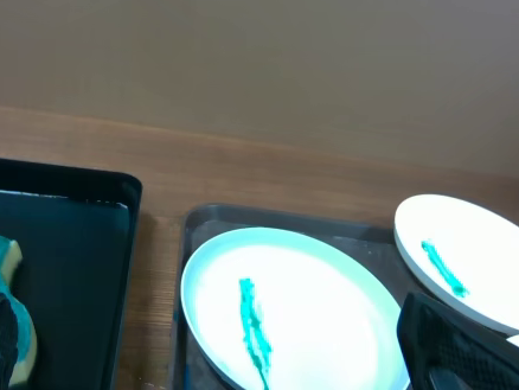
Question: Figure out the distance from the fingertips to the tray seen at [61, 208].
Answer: 330 mm

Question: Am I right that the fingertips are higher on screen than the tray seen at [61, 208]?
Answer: no

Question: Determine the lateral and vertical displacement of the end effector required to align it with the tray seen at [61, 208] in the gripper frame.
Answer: 149 mm to the left, 127 mm down

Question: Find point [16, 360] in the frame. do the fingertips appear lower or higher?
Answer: higher

